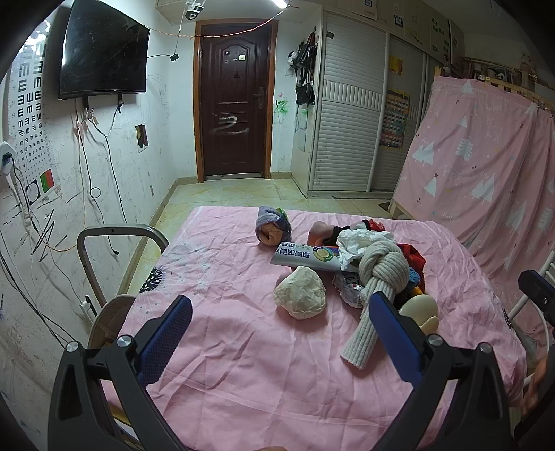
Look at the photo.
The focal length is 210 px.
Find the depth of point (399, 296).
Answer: Approximately 21.1 centimeters
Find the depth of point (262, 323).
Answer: Approximately 20.1 centimeters
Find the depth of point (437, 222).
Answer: Approximately 126.9 centimeters
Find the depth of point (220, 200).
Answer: Approximately 208.0 centimeters
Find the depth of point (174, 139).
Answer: Approximately 207.7 centimeters
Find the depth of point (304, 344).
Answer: Approximately 18.7 centimeters
